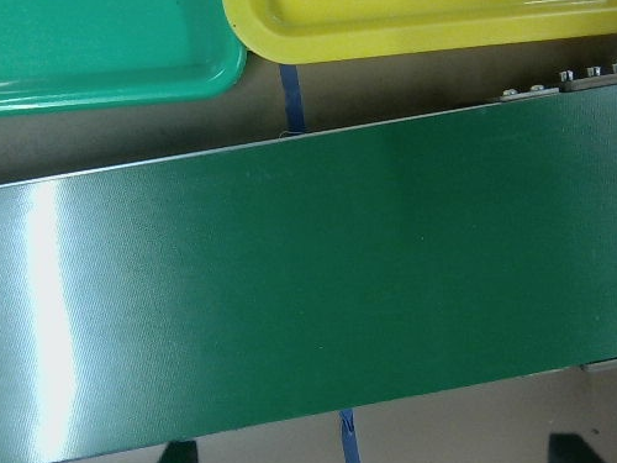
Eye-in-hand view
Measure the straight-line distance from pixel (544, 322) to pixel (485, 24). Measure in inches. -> about 6.6 inches
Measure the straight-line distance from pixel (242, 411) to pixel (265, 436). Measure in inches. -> about 3.5 inches
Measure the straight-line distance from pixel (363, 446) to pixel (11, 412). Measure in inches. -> about 8.7 inches
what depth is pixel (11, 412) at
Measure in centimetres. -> about 30.7 centimetres
